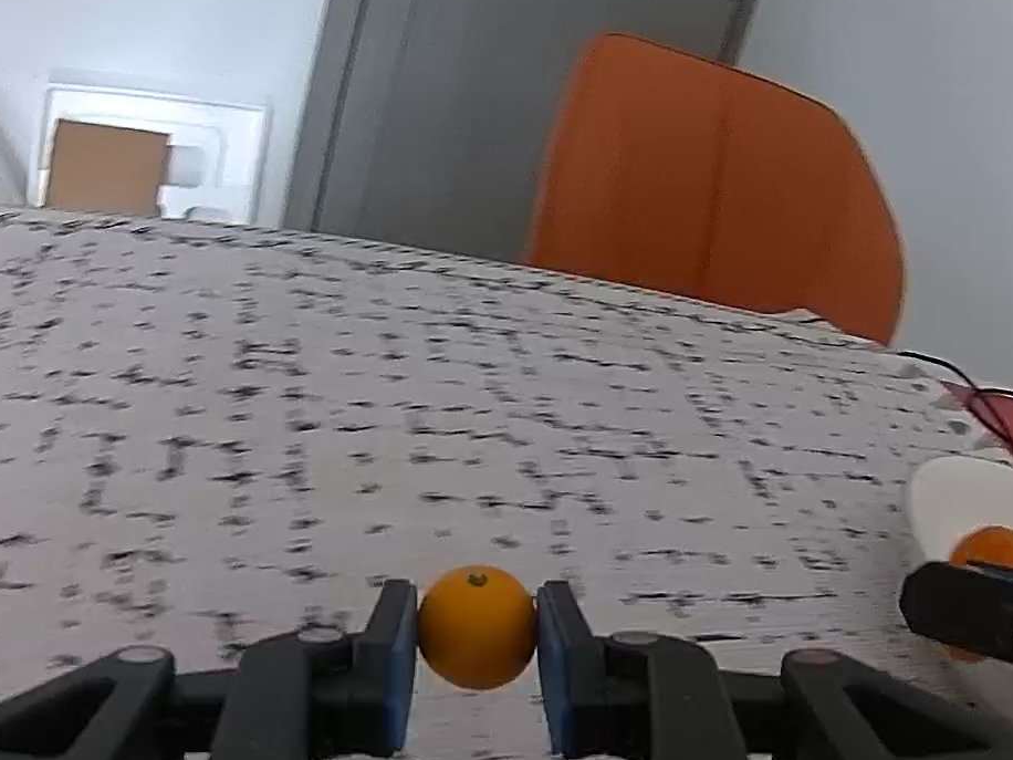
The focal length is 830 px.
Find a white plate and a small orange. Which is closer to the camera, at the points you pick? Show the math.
White plate: pixel (952, 493), depth ≈ 33.7 cm
Small orange: pixel (479, 623), depth ≈ 13.0 cm
Comparison: 13.0 < 33.7
Closer: small orange
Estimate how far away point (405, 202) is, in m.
1.676
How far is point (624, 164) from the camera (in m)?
0.716
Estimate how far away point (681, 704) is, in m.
0.085
